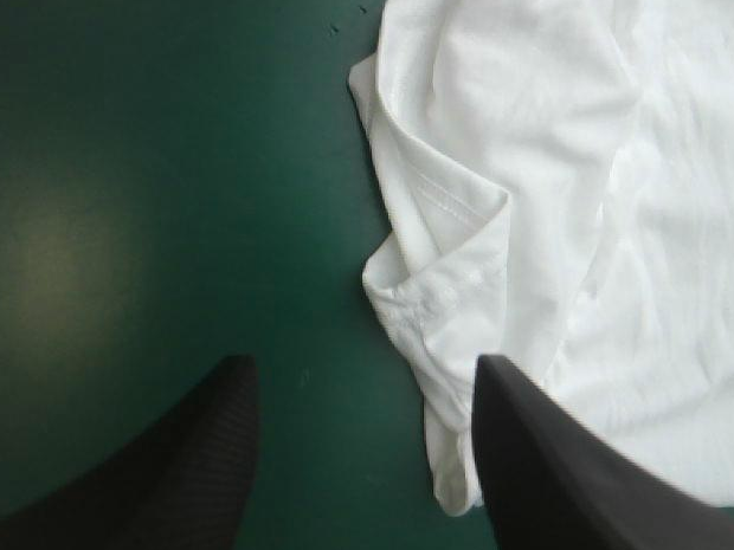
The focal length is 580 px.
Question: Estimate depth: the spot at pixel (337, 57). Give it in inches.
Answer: about 8.6 inches

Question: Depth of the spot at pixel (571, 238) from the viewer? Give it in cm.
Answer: about 21.7 centimetres

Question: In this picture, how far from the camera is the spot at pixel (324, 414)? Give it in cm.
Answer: about 23.1 centimetres

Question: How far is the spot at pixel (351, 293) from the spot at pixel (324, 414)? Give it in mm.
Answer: about 48 millimetres

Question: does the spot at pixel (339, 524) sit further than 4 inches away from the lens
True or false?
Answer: true

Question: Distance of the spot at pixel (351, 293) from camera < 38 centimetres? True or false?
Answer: true

